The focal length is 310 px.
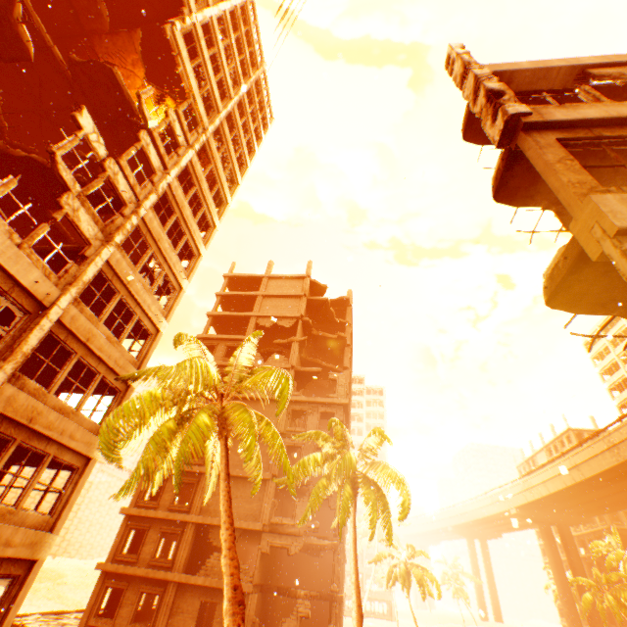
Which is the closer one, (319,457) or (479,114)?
(479,114)

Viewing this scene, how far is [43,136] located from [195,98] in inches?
358

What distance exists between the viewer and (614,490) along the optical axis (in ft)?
125

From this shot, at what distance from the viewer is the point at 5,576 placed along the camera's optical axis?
355 inches

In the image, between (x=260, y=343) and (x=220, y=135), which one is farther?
(x=260, y=343)

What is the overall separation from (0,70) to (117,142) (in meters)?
5.70

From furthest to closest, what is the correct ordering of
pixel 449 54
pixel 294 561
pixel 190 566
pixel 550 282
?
pixel 294 561 → pixel 190 566 → pixel 449 54 → pixel 550 282

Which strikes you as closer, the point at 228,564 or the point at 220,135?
the point at 228,564

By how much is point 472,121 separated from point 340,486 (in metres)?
15.9

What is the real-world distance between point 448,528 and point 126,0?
298 feet

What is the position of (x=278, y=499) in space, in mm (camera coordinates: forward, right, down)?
(25047, -2779, 14832)

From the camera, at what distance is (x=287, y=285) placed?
3669 centimetres

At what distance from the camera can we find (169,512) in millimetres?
21938

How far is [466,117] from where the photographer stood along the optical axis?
8047 millimetres

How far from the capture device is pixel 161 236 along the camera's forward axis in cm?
1545

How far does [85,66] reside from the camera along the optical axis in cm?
1510

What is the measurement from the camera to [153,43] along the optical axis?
19.2 m

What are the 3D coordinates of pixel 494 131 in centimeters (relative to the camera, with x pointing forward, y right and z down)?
(580, 334, -336)

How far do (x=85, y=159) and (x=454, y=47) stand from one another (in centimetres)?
1672

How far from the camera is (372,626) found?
44406 mm

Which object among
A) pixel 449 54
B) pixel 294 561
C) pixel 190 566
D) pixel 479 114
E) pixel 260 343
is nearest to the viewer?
pixel 479 114

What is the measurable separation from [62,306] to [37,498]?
68.5 m

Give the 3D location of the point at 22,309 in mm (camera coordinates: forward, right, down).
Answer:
(9289, -8636, -131)
